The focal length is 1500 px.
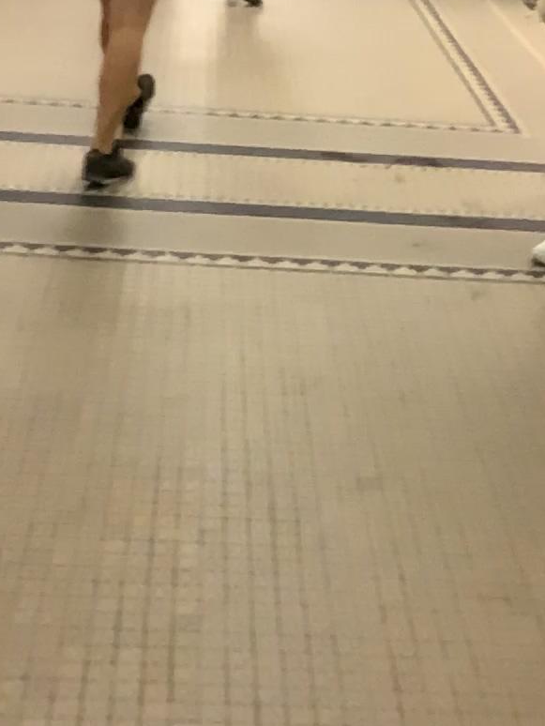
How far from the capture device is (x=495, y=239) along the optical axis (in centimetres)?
431

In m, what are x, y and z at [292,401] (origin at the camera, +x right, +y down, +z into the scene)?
(0.04, 0.08, 3.28)

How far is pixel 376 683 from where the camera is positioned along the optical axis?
7.89 feet

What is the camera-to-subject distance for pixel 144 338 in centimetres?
354

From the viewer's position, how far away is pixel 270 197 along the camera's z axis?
4.50 meters

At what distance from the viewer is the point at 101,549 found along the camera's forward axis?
269cm

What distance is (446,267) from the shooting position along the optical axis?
4.09 metres

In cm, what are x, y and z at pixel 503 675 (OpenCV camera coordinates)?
(36, 49, 244)

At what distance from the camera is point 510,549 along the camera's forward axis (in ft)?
9.16

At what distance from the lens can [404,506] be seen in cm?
290

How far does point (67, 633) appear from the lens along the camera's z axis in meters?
2.45
